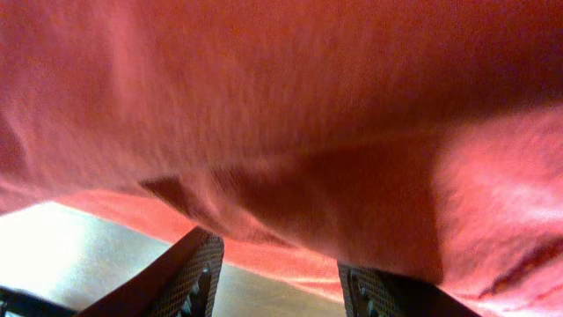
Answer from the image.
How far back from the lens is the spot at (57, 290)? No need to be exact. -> 0.37 metres.
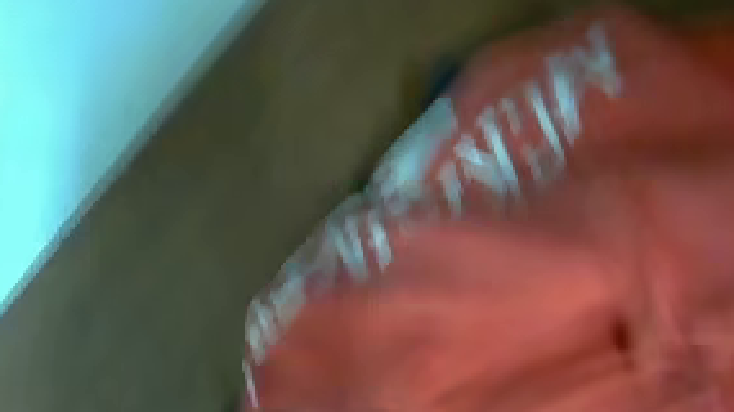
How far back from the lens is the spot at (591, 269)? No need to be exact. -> 0.28 metres.
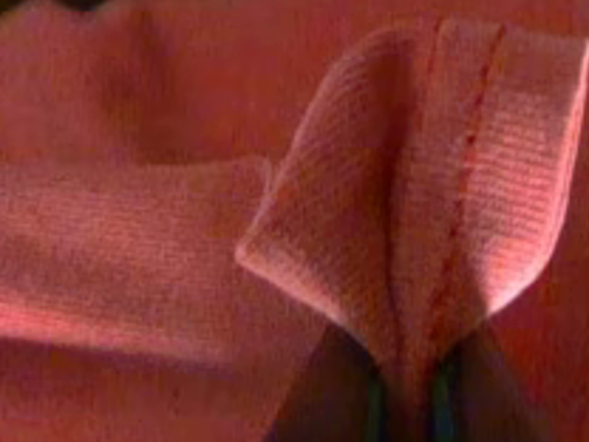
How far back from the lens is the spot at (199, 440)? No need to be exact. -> 0.14 metres.
